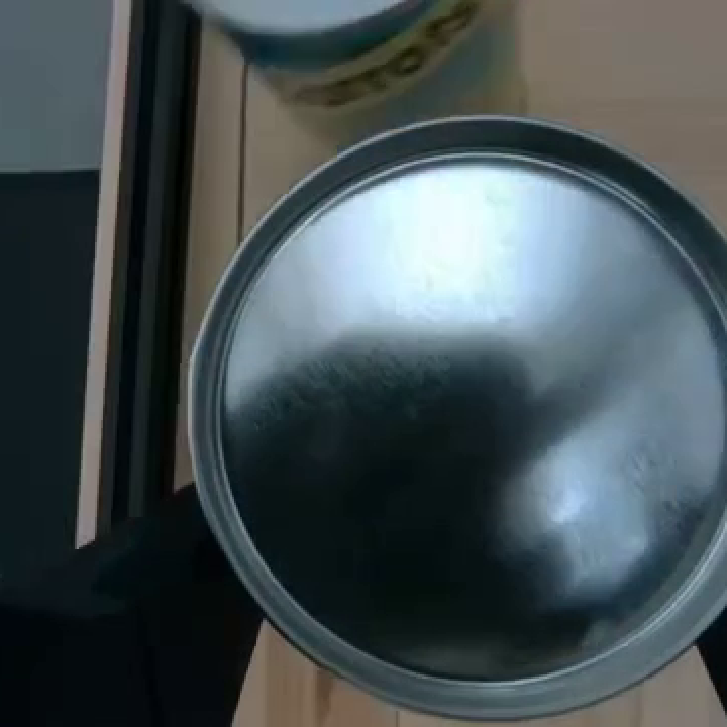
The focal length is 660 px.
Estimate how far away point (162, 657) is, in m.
0.06
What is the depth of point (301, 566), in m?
0.07
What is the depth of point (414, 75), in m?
0.13
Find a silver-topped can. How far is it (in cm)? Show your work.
Position in the image: (489, 406)
Endpoints: (345, 676), (633, 159)
Apparent size = √((633 − 345)² + (676 − 159)²) = 592 px
Actual size ≈ 6.9 cm
Distance from the camera = focal length × actual size ÷ apparent size = 660 × 6.9 ÷ 592 = 7.7 cm
